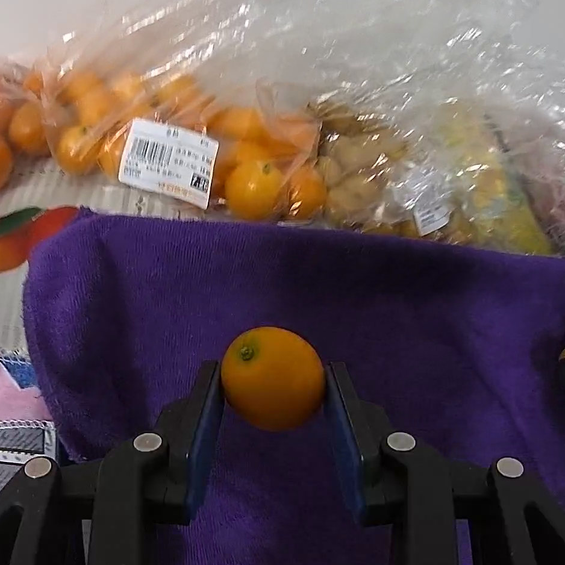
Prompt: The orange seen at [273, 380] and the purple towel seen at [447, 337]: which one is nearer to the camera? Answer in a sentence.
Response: In the comparison between the orange seen at [273, 380] and the purple towel seen at [447, 337], the closer to the camera is the orange.

